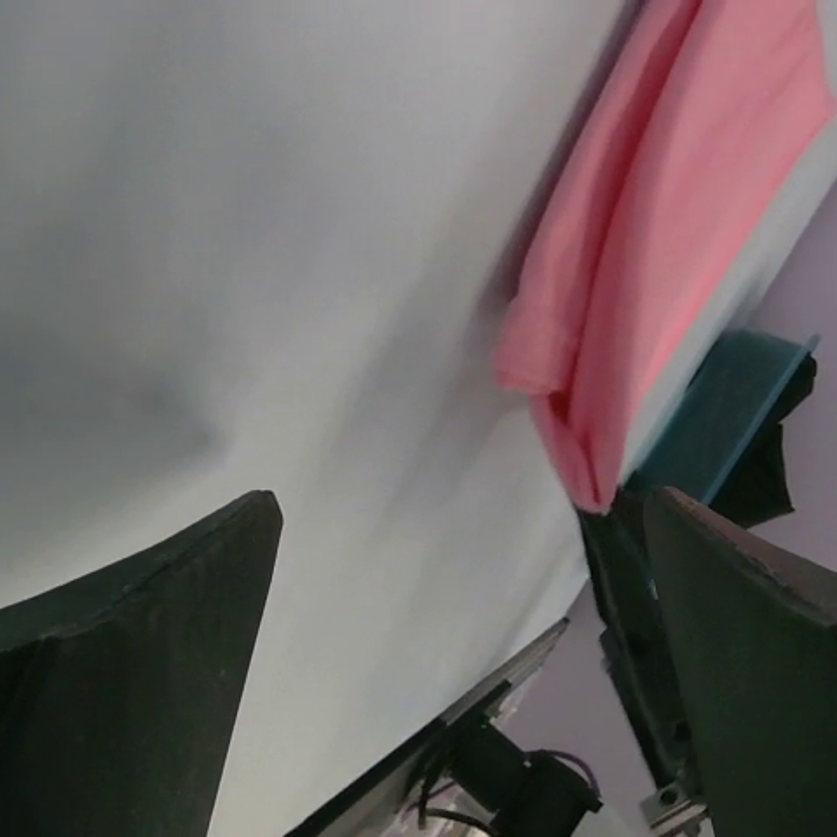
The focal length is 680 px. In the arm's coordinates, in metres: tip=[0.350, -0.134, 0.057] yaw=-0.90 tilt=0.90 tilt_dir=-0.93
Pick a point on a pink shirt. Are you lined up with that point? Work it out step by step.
Pink shirt: at (714, 103)
Spot straight below the gripper: (310, 395)
Error right in the image ≈ 0.162 m
Error up in the image ≈ 0.016 m
Image right, in the arm's axes = (cos(yaw), sin(yaw)) = (cos(-0.90), sin(-0.90)) = (0.622, -0.783)
Image up, in the arm's axes = (-sin(yaw), cos(yaw)) = (0.783, 0.622)
Move = error right × image right + error up × image up = 0.162 × (0.622, -0.783) + 0.016 × (0.783, 0.622) = (0.113, -0.117) m
Goal = tip + move = (0.350, -0.134) + (0.113, -0.117) = (0.463, -0.251) m
Distance to move = √(0.113² + (-0.117)²) = 0.163 m
Lined up (within 0.02 m)? 0.163 ≥ 0.02, so no
